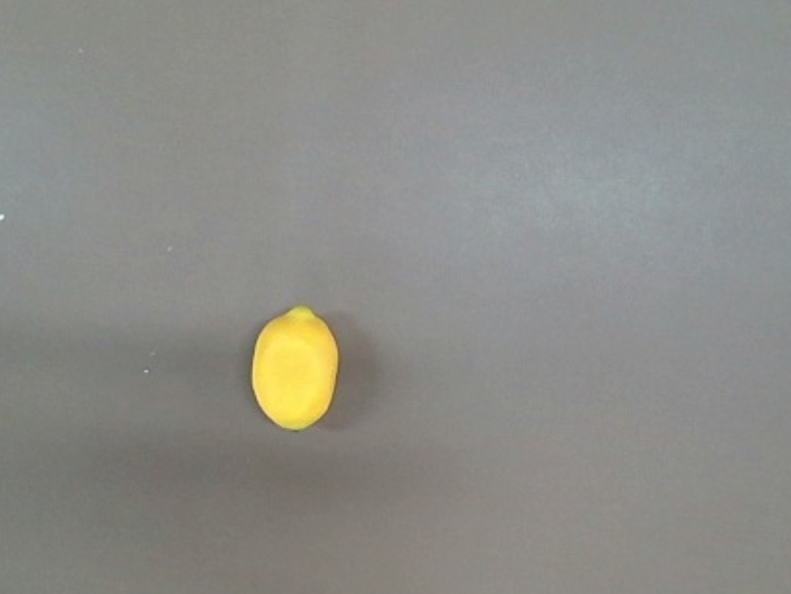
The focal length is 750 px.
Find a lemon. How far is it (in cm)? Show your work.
Pixel: (298, 351)
Opposite edges: (294, 307), (294, 429)
Apparent span = 429 - 307 = 122 px
Physical span: about 8.9 cm
Distance from the camera = focal length * physical span / apparent span = 750 * 8.9 / 122 = 54.7 cm
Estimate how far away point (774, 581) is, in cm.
60.3
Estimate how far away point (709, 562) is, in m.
0.602
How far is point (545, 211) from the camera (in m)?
0.559
